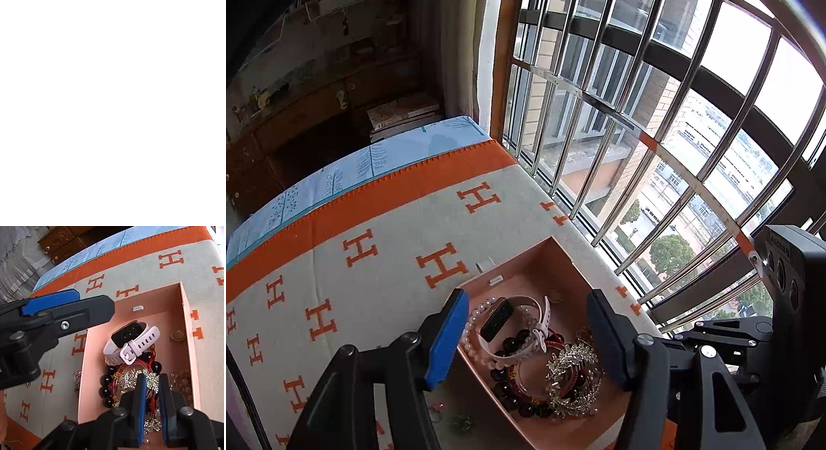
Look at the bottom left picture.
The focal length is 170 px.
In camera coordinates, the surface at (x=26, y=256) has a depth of 1243 millimetres.
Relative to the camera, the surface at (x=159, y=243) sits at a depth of 313 millimetres.
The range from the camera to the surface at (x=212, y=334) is 172 millimetres.
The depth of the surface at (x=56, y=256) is 1309 millimetres.
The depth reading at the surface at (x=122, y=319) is 245 millimetres.
